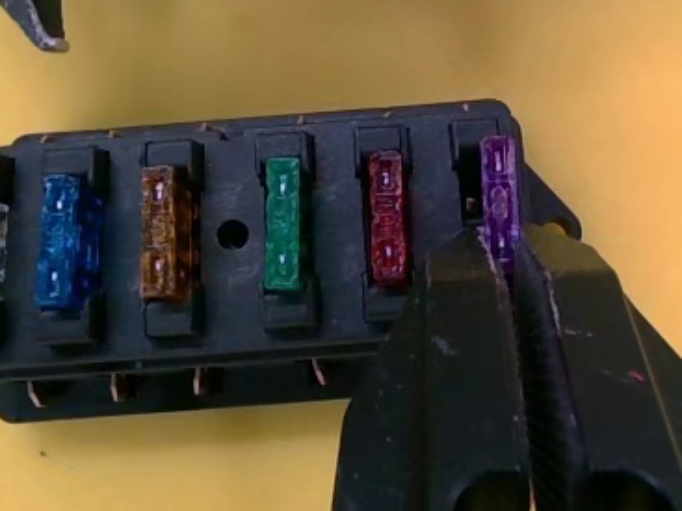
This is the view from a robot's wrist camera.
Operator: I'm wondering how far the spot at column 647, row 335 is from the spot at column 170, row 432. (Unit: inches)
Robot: Just about 3.8 inches.
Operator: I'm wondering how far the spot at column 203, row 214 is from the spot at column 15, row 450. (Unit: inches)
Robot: Just about 2.4 inches.
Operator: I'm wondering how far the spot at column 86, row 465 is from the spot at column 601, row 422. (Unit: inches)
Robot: Just about 4.3 inches.
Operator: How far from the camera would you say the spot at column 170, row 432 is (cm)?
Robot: The camera is 14.2 centimeters from the spot at column 170, row 432.
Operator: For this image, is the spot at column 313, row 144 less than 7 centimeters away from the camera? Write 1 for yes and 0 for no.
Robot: 0
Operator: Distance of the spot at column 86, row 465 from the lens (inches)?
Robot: Roughly 5.6 inches.
